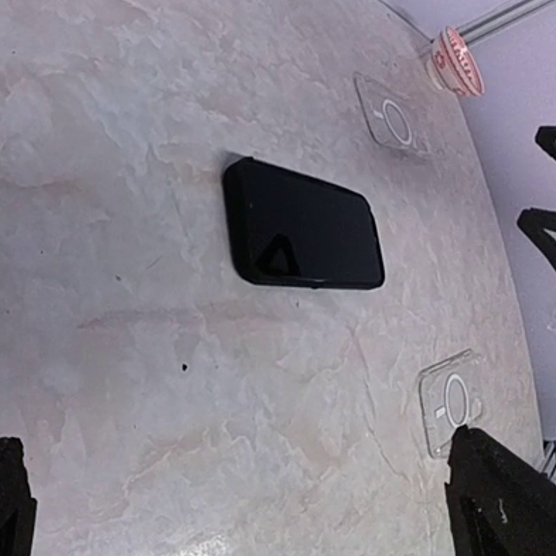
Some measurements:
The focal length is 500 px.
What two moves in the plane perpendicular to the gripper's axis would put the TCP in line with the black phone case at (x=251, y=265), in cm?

Right: 1.0 cm, down: 5.6 cm

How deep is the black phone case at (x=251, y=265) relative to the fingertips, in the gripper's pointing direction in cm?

About 17.4 cm

